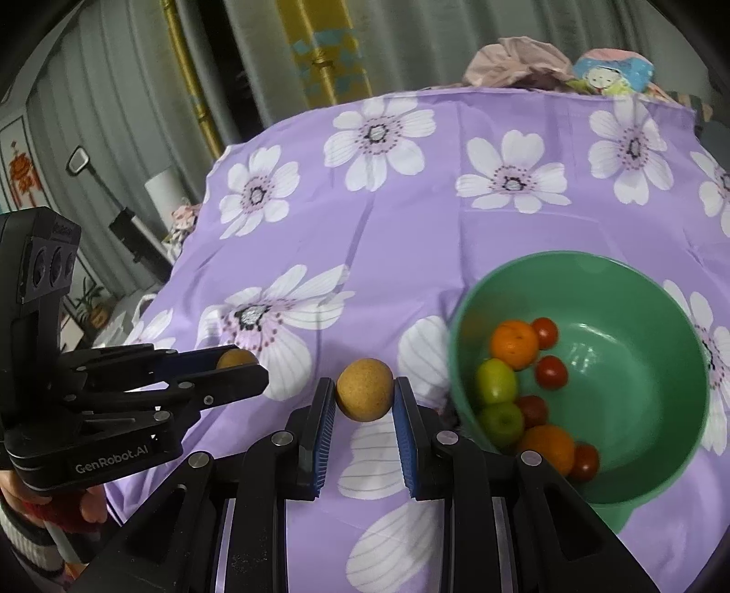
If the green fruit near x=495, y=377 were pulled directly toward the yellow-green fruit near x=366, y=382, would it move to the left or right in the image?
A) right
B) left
B
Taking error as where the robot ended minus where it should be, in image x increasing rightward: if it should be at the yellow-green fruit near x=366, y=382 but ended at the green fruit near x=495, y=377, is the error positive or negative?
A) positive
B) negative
A
